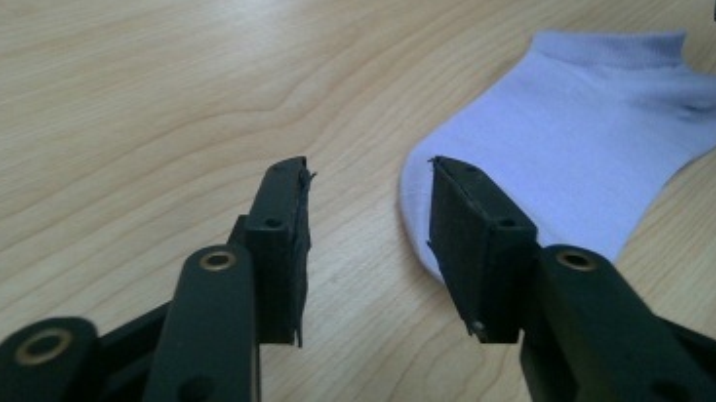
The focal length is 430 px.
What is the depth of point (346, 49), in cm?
20.5
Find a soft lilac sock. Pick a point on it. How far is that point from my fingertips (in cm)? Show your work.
Where the fingertips would meet: pixel (362, 196), depth ~ 11.4 cm
Soft lilac sock: pixel (597, 118), depth ~ 19.4 cm
Ahead = object depth - fingertip depth = 19.4 - 11.4 = 8.0 cm
Right of the fingertips ~ 11.6 cm
Down from the fingertips ~ -3.1 cm
Distance = sqrt(ahead**2 + right**2 + down**2) = sqrt(8.0**2 + 11.6**2 + (-3.1)**2) = 14.4 cm
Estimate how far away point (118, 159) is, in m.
0.159
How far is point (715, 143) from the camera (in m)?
0.192
